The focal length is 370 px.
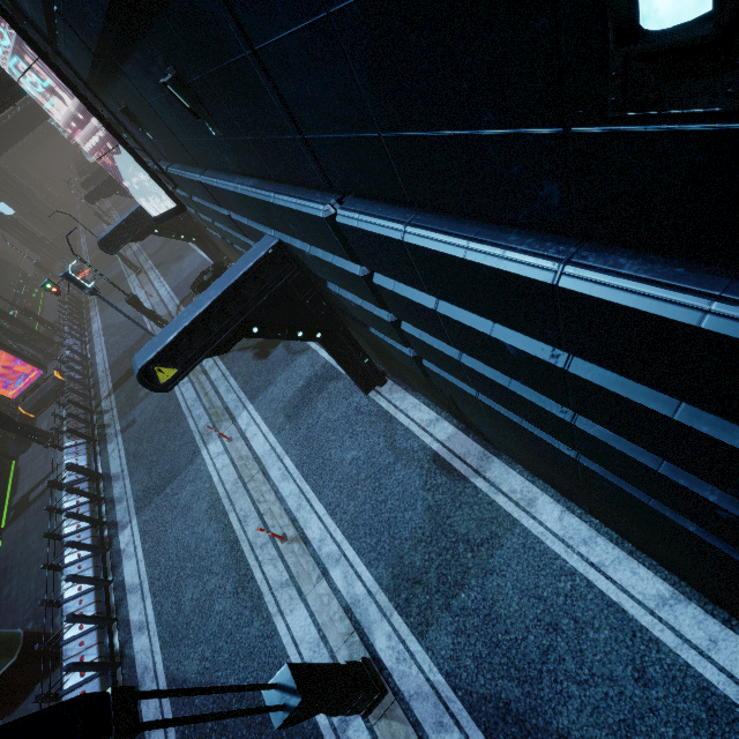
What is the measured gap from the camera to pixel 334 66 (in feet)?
8.51

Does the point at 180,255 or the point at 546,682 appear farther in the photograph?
the point at 180,255

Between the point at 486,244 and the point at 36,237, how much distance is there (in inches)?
2421

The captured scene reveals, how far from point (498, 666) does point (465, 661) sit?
514 millimetres

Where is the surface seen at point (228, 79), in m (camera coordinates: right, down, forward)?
(-1.52, -3.12, 3.97)

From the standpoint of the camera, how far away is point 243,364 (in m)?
14.1

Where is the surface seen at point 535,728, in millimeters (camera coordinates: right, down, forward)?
(2386, 5162, 5320)

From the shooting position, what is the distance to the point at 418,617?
22.2 ft

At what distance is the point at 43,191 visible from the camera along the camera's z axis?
78.2 meters

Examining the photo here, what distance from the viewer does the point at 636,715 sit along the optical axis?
4.96 meters

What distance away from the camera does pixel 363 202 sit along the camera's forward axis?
3912mm

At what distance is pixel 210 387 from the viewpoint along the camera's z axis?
14.2 meters

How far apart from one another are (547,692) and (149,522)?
36.7ft

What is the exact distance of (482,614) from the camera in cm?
635

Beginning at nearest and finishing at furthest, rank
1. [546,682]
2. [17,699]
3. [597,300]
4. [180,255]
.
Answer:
[597,300] → [546,682] → [17,699] → [180,255]

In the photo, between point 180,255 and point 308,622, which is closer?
point 308,622

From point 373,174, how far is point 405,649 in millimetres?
7491

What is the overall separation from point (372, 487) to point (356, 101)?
7625 mm

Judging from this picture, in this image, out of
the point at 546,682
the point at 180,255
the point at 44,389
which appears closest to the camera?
the point at 546,682

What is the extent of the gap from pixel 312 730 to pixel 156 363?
23.1 feet

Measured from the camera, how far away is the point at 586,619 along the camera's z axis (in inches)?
225

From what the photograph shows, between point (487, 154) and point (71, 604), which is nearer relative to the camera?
point (487, 154)

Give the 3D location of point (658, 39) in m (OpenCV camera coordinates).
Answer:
(0.96, -1.09, 1.23)
